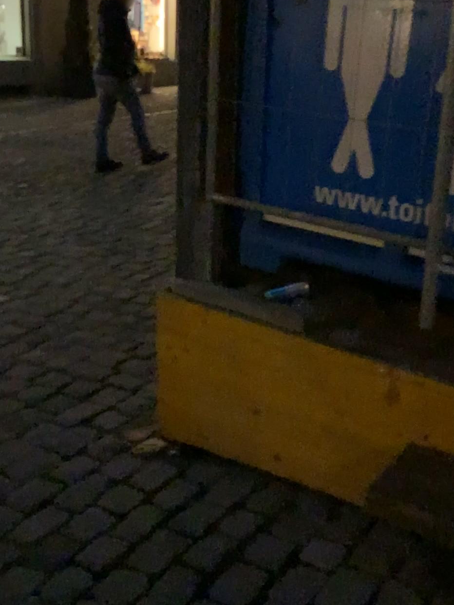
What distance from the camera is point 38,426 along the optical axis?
8.99 feet

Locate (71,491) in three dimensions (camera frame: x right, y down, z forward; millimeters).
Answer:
(-455, 555, 2359)

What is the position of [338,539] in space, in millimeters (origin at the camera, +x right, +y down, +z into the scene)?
(293, 622, 2085)

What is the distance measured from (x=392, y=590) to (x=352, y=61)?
1.33 m

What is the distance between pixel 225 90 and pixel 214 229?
441mm

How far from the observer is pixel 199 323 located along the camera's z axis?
239cm

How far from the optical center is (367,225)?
213cm

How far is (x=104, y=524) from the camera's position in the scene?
2.21m

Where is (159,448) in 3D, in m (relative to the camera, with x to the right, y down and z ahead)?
(-0.22, 0.47, 2.57)

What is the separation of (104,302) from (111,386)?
3.13 ft

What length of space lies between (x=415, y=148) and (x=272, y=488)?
1.06m

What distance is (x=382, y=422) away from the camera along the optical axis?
2.08m

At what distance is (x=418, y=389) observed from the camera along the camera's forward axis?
6.52ft

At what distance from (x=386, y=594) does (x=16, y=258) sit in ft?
10.7

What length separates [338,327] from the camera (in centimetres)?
223

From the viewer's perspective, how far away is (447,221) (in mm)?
1963

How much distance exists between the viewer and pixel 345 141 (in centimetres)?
210
